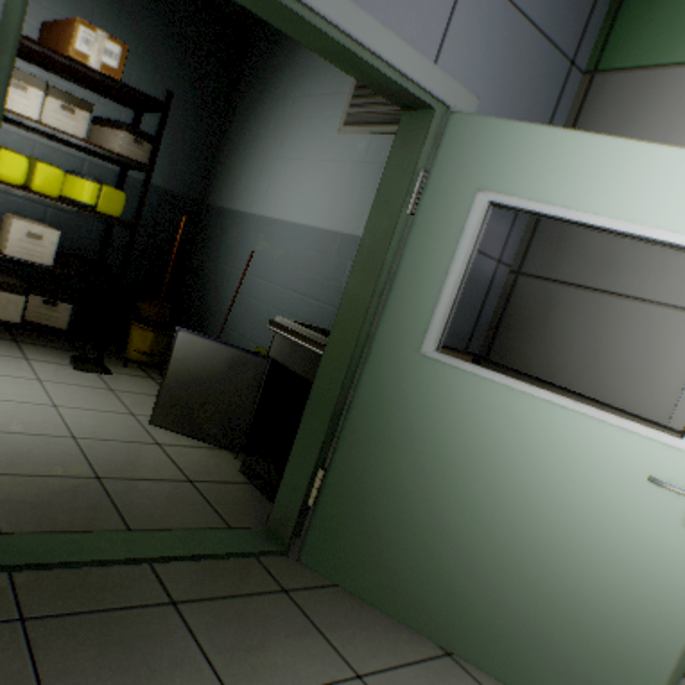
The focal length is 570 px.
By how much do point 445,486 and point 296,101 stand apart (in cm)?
368

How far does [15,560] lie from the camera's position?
1893 millimetres

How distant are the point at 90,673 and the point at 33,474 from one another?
128 centimetres

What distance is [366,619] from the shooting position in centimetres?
231

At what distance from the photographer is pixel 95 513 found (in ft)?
7.94

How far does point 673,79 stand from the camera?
2596 millimetres

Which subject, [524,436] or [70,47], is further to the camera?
[70,47]

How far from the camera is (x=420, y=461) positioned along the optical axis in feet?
7.63

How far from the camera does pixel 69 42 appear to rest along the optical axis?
13.7 feet

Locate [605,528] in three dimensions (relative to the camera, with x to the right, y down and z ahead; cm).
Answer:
(93, 66, 203)

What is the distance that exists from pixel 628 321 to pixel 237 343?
3133 mm

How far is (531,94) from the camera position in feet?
9.04

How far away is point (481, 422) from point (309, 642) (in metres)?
1.05

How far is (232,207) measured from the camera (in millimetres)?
5335

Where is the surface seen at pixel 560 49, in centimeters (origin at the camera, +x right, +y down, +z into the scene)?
(100, -135, 279)

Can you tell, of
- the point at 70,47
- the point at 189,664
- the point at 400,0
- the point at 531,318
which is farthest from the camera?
the point at 70,47

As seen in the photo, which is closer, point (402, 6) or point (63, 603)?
point (63, 603)

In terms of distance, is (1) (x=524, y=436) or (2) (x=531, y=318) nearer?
(1) (x=524, y=436)

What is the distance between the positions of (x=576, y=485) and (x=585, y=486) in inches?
1.2

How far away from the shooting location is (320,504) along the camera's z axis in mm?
2504

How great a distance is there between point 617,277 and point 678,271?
24 centimetres

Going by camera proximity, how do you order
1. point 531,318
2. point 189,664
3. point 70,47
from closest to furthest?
point 189,664, point 531,318, point 70,47

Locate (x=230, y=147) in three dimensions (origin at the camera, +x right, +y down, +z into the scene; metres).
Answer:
(-1.08, -1.84, 5.58)
